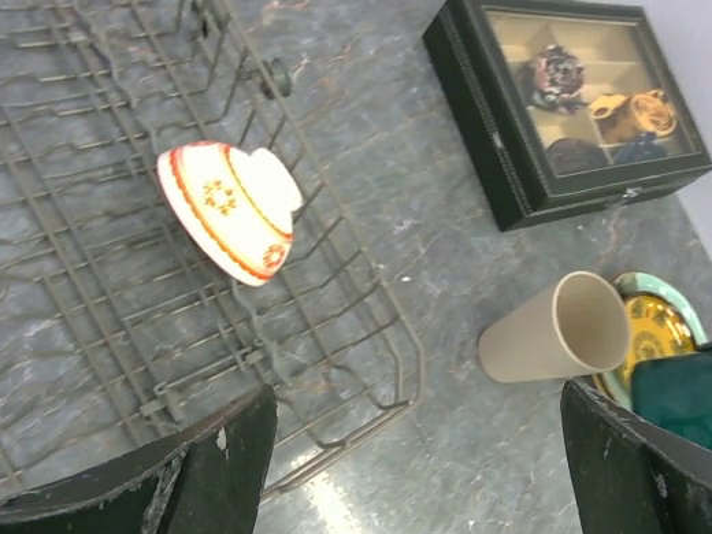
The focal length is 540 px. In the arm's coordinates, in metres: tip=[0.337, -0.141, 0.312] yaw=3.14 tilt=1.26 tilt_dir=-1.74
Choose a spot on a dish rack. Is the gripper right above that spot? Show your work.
Dish rack: pixel (117, 336)
Going straight down, the gripper lands at: (244, 474)
Gap right in the image ~ -0.100 m
Gap up in the image ~ 0.093 m
Image right, in the arm's axes = (cos(yaw), sin(yaw)) = (cos(3.14), sin(3.14)) = (-1.000, 0.002)
Image up, in the arm's axes = (-sin(yaw), cos(yaw)) = (-0.002, -1.000)
Move = gap right * image right + gap up * image up = -0.100 * (-1.000, 0.002) + 0.093 * (-0.002, -1.000) = (0.100, -0.093) m
New position = tip + move = (0.337, -0.141) + (0.100, -0.093) = (0.437, -0.234) m
Length of the move = sqrt(0.100**2 + (-0.093)**2) = 0.137 m
Lined up (within 0.02 m)? 0.137 >= 0.02, so no
